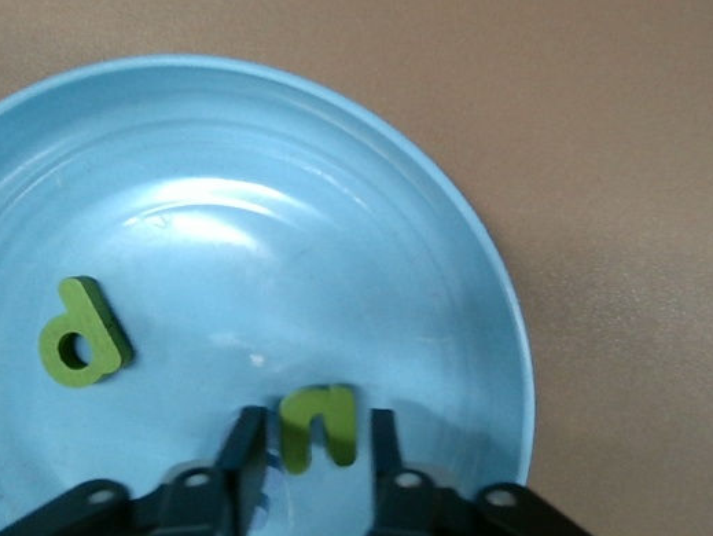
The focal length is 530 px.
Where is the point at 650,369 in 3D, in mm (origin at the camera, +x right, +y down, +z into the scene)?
(97, 33, 176)

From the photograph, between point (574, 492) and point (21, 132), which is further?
point (574, 492)

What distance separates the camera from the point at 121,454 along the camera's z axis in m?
0.173

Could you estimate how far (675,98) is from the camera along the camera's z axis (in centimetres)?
16.8

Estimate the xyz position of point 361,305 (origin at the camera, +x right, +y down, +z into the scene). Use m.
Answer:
(0.002, 0.012, 0.167)

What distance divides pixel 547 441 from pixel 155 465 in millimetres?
129

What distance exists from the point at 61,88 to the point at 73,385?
8.9cm

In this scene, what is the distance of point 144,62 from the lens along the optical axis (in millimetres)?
143

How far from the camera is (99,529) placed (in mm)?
103

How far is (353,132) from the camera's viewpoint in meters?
0.148

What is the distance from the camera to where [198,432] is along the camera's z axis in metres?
0.173

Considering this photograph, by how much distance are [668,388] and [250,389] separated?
13.7cm

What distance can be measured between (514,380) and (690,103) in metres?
0.105

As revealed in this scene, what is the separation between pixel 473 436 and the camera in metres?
0.164

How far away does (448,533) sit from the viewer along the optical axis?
0.109 meters

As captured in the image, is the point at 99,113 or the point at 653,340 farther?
the point at 653,340
